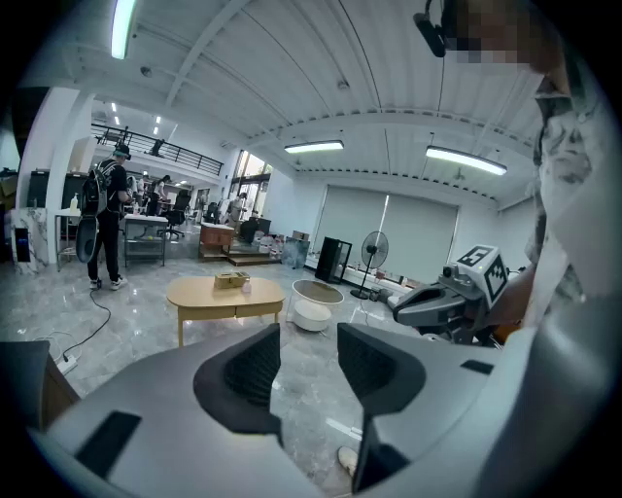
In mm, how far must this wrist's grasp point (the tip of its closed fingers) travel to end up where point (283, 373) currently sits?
1283

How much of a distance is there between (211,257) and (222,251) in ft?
1.414

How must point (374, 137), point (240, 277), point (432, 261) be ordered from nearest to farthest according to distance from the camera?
point (240, 277) < point (374, 137) < point (432, 261)

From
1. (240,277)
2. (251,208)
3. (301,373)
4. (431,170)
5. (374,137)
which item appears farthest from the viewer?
(251,208)

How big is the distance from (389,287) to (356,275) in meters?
0.887

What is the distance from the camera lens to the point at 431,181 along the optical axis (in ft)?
9.043

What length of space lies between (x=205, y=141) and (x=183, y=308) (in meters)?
9.815

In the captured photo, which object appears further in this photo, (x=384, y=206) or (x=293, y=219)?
(x=293, y=219)

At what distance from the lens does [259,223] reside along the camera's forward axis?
4479 mm

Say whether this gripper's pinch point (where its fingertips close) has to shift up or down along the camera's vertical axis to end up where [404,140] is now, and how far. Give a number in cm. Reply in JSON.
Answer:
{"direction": "up", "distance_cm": 189.8}

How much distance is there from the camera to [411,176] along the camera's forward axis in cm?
293.2

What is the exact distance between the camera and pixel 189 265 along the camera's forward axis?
2343 mm

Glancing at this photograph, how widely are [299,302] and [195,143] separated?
9.723 metres

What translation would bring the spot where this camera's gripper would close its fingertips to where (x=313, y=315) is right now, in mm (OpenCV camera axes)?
(13, 643, 1407)

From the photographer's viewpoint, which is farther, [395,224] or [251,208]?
[251,208]

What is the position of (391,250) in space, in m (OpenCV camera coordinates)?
(2.058, -0.030, 3.519)

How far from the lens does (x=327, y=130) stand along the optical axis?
2203 mm

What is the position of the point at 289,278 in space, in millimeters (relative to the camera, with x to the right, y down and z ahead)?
(-497, 604, 3207)

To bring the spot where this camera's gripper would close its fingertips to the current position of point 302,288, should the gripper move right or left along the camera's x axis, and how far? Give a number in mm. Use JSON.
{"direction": "left", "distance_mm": 120}

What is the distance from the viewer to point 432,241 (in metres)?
3.029

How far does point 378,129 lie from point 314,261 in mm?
3523

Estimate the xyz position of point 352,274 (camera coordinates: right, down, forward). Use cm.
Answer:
(108.1, 61.5, 377.9)

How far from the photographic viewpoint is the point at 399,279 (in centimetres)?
342.6

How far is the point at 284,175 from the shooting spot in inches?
199.09

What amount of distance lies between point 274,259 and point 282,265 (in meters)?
0.280

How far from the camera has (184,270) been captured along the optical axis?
2.059 m
